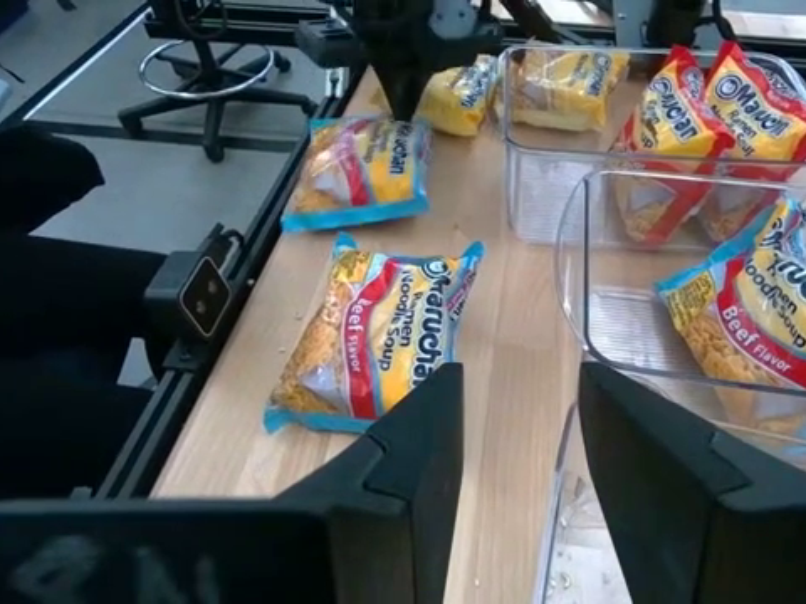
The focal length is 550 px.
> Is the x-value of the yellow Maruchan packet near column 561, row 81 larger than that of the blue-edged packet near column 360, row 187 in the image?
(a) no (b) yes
(b) yes
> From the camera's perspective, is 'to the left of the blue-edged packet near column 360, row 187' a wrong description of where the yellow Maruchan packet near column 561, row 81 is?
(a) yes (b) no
(a) yes
